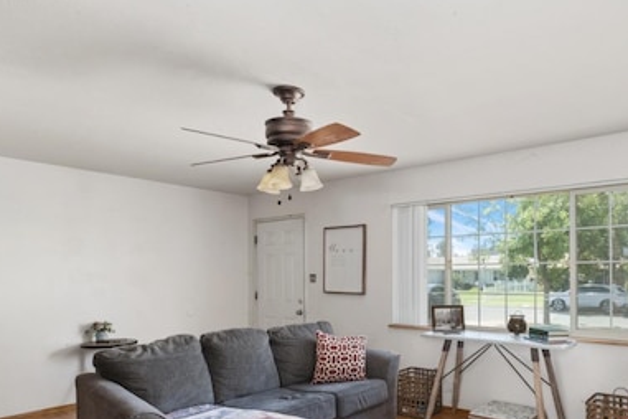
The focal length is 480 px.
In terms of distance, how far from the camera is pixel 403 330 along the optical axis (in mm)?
4569

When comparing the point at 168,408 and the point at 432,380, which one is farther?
the point at 432,380

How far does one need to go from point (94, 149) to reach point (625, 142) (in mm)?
4206

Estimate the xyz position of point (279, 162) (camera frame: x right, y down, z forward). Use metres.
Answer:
(-0.17, -0.24, 2.70)

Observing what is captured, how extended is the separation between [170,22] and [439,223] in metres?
3.12

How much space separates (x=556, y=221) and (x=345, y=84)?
7.24 feet

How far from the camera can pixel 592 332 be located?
3395mm

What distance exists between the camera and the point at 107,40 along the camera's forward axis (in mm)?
2376

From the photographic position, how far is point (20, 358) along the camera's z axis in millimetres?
4572

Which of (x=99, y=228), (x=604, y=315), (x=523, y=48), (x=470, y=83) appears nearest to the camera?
(x=523, y=48)

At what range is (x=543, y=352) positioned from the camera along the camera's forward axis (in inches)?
138

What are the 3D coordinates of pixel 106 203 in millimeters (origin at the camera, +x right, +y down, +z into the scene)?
(-2081, -20, 5307)

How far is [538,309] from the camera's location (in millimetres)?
3736

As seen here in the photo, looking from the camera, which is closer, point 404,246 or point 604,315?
point 604,315

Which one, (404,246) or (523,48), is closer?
(523,48)

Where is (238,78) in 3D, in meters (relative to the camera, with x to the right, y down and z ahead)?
(-0.37, -0.67, 2.71)

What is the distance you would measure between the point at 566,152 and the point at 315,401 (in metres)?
2.71

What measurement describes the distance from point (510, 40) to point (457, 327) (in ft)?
8.50

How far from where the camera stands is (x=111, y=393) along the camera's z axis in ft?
8.48

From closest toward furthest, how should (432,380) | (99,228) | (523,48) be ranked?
1. (523,48)
2. (432,380)
3. (99,228)

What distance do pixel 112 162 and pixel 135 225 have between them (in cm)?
93

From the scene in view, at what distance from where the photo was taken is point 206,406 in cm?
294

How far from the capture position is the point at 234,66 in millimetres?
2565
